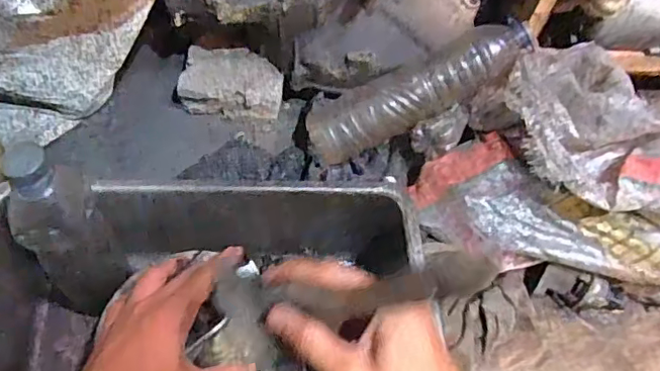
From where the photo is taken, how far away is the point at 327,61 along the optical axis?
83.9 centimetres

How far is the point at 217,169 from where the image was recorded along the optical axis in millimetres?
834

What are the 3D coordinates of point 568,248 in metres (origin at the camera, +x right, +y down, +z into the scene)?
(0.290, 0.078, 0.765)

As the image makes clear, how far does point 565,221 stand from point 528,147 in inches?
4.31

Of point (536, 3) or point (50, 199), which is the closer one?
point (50, 199)

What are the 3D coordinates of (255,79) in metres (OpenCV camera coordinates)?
(-0.121, -0.168, 0.893)

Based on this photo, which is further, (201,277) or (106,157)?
(106,157)

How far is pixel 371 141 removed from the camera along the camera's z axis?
0.83m

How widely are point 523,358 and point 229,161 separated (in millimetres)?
471

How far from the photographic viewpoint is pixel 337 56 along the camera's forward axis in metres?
0.84

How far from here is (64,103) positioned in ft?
2.65

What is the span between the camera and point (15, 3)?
610mm

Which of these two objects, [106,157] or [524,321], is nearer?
[524,321]

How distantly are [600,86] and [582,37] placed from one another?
0.408 ft

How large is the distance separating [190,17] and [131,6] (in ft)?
0.28

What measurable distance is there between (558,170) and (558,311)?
0.20 metres

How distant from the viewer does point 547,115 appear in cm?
74.3

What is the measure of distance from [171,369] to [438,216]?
53.8 cm

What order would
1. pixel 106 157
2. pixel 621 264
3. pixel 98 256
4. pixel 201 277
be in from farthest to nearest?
1. pixel 106 157
2. pixel 621 264
3. pixel 98 256
4. pixel 201 277

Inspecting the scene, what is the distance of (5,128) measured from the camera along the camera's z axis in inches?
32.51

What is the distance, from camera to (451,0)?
35.36 inches

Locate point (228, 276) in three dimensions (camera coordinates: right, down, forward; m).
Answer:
(-0.069, 0.061, 0.376)

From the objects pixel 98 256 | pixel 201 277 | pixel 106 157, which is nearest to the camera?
pixel 201 277
